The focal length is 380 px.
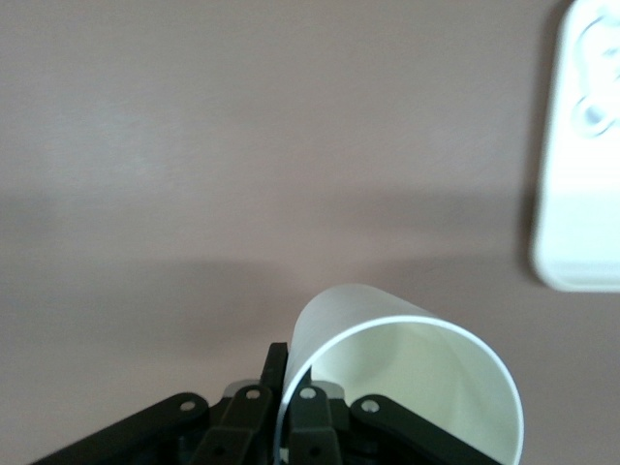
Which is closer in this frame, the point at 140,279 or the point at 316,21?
the point at 316,21

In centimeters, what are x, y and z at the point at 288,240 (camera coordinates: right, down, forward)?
(-1.9, 0.3, 28.3)

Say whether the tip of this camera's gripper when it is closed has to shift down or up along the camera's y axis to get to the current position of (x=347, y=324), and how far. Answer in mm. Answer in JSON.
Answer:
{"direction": "up", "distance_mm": 33}

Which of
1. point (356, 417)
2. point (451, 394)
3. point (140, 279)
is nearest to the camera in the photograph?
point (356, 417)

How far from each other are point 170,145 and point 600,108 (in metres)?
0.32

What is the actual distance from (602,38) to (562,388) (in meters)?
0.28

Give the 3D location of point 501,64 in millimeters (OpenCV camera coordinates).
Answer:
(138, -126, 272)

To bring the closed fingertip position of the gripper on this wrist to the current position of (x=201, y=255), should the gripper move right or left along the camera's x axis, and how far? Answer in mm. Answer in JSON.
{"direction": "left", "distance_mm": 73}

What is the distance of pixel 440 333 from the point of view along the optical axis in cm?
17.0

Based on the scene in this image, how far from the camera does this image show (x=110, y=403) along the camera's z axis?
11.62 inches

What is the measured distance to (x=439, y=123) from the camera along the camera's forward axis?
0.906 ft

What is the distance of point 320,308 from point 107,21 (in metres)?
0.24

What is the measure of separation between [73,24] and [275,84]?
5.55 inches

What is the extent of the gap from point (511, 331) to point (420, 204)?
5.20 inches

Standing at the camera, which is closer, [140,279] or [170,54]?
[170,54]

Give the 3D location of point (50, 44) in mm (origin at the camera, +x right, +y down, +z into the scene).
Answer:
(-178, -131, 253)

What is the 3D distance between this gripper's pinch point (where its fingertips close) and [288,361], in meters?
0.02

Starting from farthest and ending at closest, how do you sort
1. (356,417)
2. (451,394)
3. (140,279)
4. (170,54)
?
(140,279) → (170,54) → (451,394) → (356,417)

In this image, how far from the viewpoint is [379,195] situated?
0.924ft

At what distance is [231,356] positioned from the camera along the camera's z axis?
295 mm

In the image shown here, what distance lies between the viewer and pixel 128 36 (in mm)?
255

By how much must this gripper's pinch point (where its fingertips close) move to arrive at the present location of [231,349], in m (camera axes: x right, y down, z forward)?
(-0.054, 0.026, 0.129)

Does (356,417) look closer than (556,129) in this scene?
Yes

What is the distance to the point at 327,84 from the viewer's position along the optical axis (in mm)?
267

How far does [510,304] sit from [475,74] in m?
0.18

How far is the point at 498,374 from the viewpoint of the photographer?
0.13m

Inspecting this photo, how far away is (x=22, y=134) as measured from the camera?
0.26 meters
